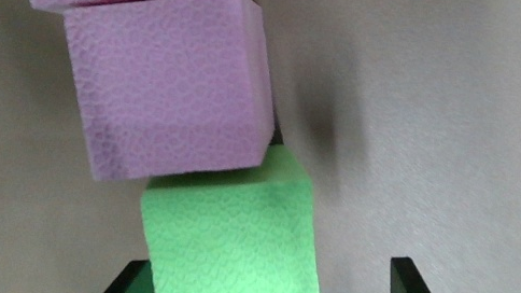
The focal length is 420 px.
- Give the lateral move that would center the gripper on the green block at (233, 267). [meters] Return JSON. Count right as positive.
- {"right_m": -0.013}
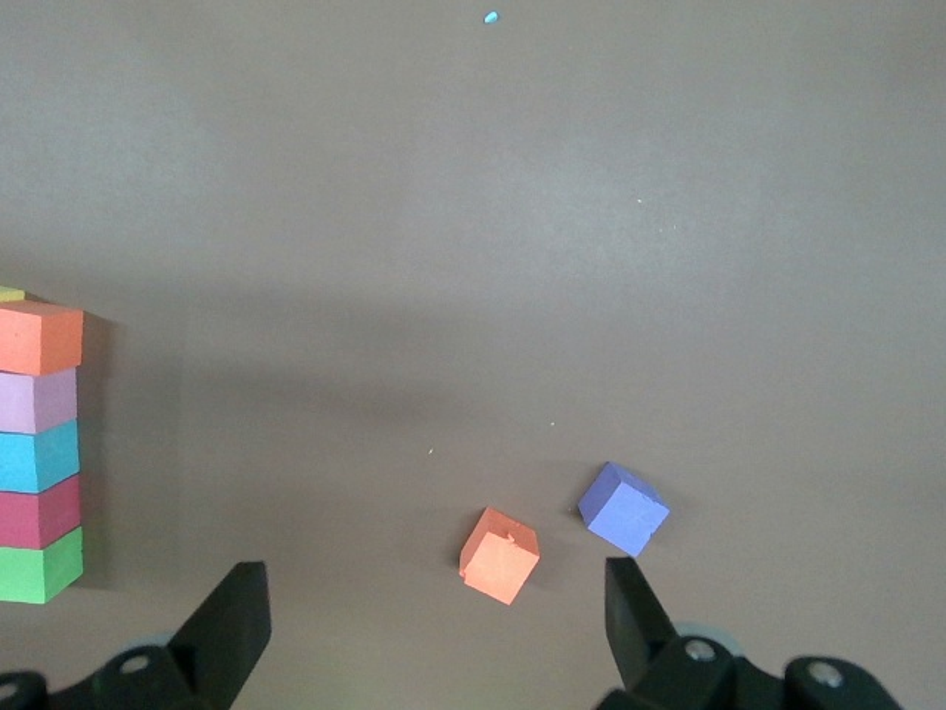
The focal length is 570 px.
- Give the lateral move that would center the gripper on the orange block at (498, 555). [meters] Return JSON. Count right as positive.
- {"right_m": 0.036}
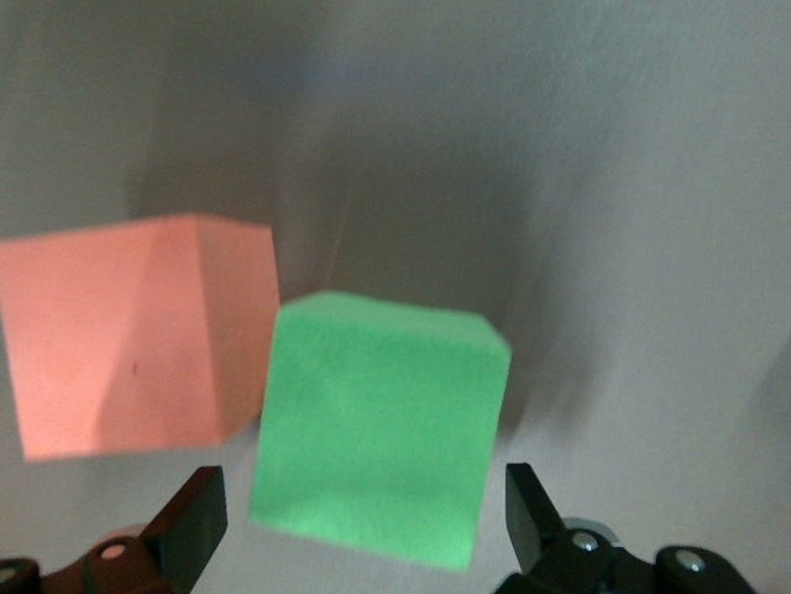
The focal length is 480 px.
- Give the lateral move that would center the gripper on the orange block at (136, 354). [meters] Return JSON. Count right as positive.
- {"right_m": -0.058}
